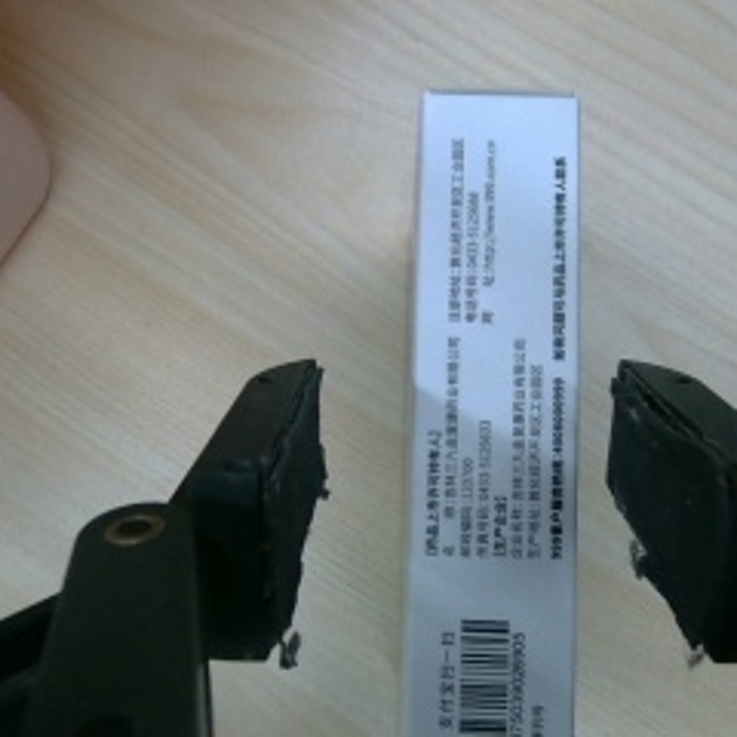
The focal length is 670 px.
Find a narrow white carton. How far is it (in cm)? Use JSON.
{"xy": [492, 440], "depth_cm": 11.2}
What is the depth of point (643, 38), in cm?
21.7
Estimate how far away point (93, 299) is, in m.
0.21
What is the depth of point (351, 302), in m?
0.21
